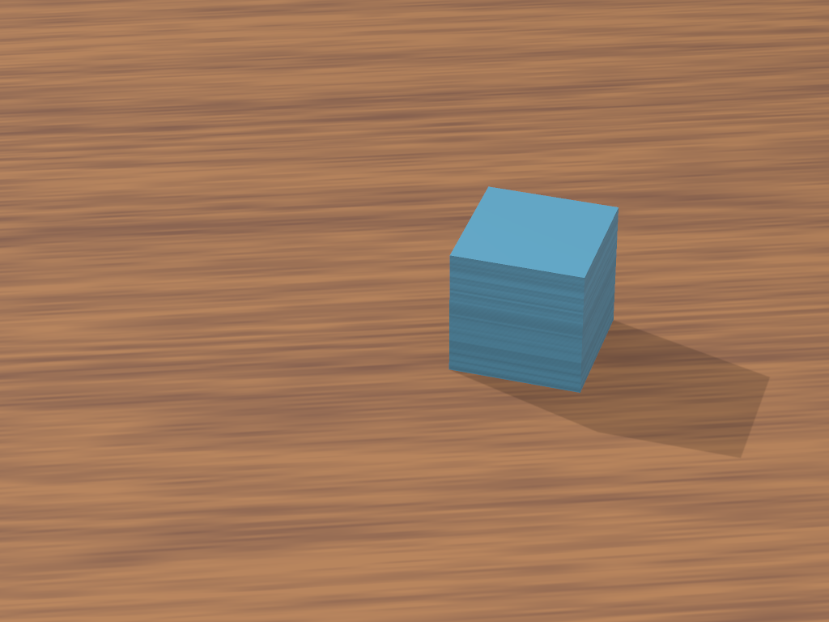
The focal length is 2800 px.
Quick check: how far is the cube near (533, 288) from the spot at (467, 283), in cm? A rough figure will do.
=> ~2cm.
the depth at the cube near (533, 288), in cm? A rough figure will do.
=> ~73cm.
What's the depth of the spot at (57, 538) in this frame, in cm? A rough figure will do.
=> ~69cm.
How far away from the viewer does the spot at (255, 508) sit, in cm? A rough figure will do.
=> ~70cm.
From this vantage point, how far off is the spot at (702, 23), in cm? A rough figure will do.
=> ~92cm.
